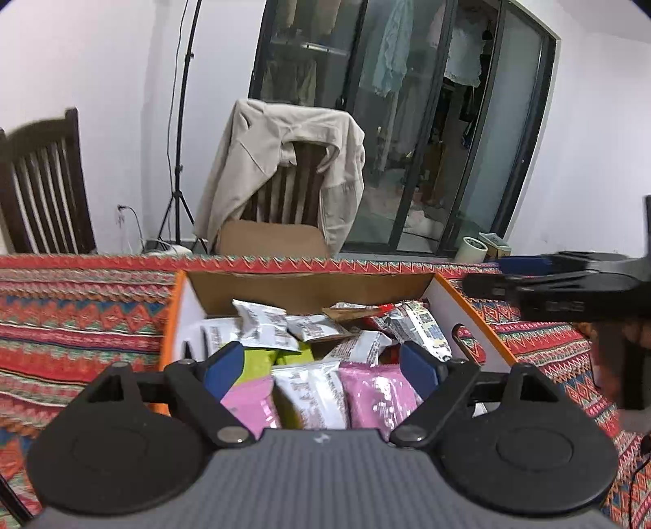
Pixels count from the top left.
Depth estimate for the white packet located at (313, 393), please. Report lengths in centimeters. -> approximately 23.9 centimeters
What is the distance between the camera and the beige jacket located at (280, 162) in centimeters? -> approximately 103.4 centimeters
From this vantage point, how far off is the snack packets located at (306, 349) in centimeters? -> approximately 29.9 centimeters
Estimate the camera's range to the cardboard box located at (451, 300). Report lengths in centimeters. -> approximately 37.1 centimeters
What's the range from the camera to the point at (242, 251) in centimeters? -> approximately 92.7 centimeters
What's the additional depth of the point at (515, 141) compared with the point at (77, 354) in centimeters? -> approximately 178.5 centimeters
Estimate the distance from the camera to the point at (243, 190). Report lengths in centimeters. -> approximately 101.2 centimeters
What distance separates the point at (81, 191) from the camera in centimeters? -> approximately 70.5 centimeters
